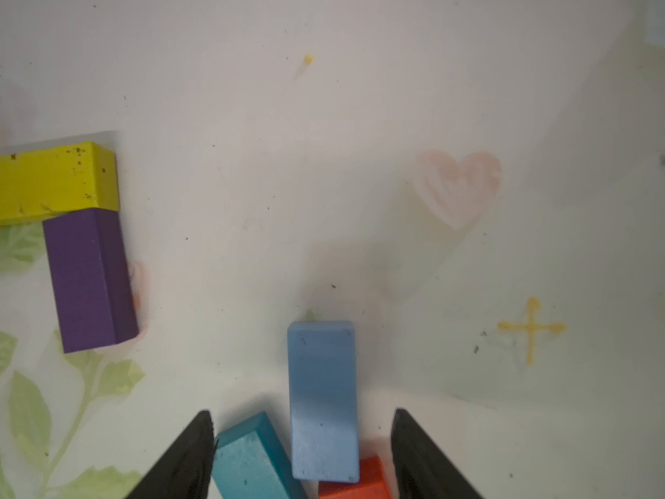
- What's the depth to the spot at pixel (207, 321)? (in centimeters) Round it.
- 13 centimeters
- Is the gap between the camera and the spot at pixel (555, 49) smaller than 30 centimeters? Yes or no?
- Yes
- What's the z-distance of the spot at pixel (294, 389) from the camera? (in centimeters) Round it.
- 12 centimeters
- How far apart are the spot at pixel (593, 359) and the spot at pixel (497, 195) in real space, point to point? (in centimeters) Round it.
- 8 centimeters
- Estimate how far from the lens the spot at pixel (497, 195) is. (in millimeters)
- 132 millimeters
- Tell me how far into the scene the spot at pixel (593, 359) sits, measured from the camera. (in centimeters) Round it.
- 13 centimeters
